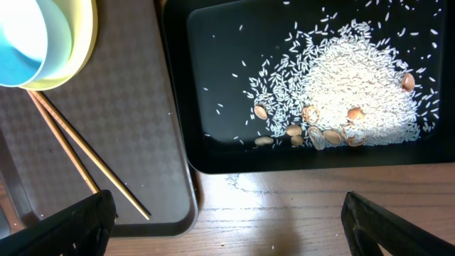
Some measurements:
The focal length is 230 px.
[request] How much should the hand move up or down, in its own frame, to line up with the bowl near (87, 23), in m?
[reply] up by 0.070 m
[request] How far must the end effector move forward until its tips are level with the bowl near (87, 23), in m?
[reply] 0.223 m
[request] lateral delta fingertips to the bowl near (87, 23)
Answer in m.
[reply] left by 0.164 m
